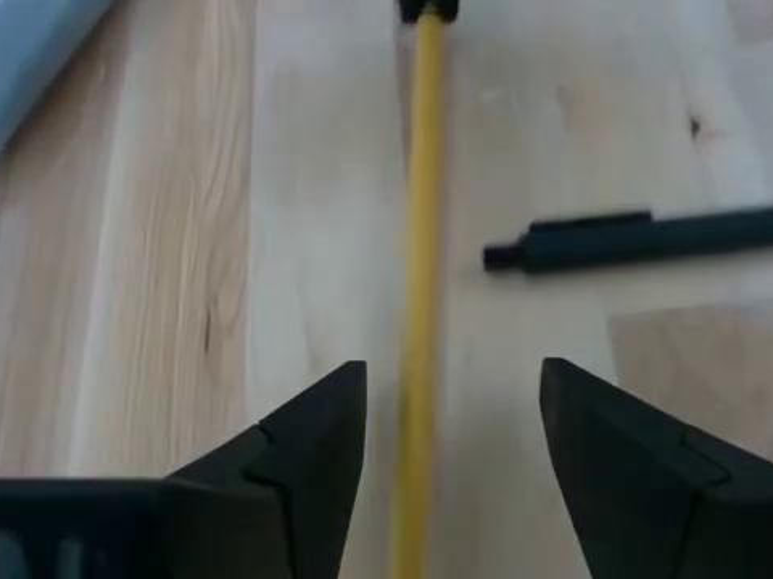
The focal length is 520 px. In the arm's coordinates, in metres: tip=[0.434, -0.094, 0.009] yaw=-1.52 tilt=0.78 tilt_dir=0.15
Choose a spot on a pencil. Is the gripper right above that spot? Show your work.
Pencil: pixel (422, 242)
Spot straight below the gripper: (458, 398)
Gap right in the image: about -0.007 m
Gap up in the image: about 0.038 m
Image right, in the arm's axes = (cos(yaw), sin(yaw)) = (cos(-1.52), sin(-1.52)) = (0.051, -0.999)
Image up, in the arm's axes = (-sin(yaw), cos(yaw)) = (0.999, 0.051)
Move = gap right * image right + gap up * image up = -0.007 * (0.051, -0.999) + 0.038 * (0.999, 0.051) = (0.038, 0.009) m
Target = tip + move = (0.434, -0.094) + (0.038, 0.009) = (0.472, -0.085) m
Distance to move = sqrt(0.038^2 + 0.009^2) = 0.039 m
Lined up (within 0.02 m)? 0.039 >= 0.02, so no
